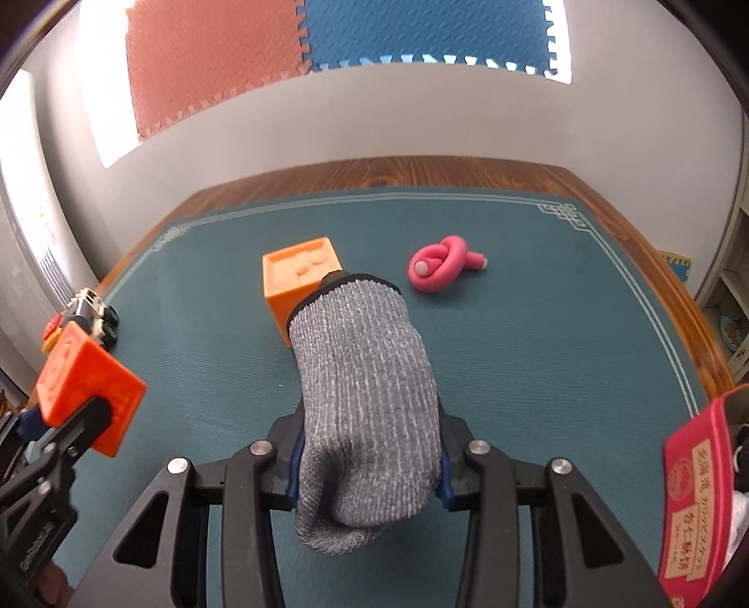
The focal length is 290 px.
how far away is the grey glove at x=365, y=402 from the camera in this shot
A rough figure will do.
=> 3 in
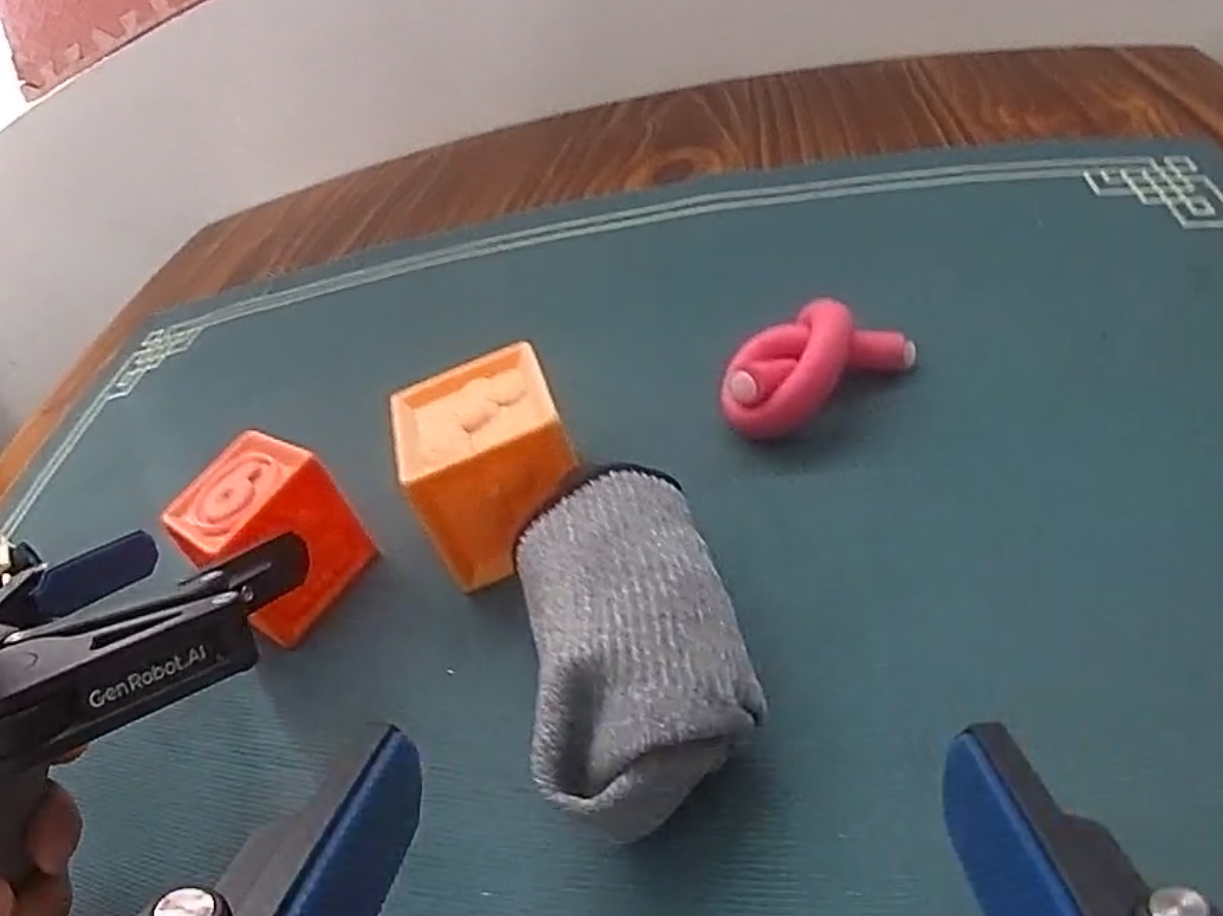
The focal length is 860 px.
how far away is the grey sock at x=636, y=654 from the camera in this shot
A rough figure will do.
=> 8 in
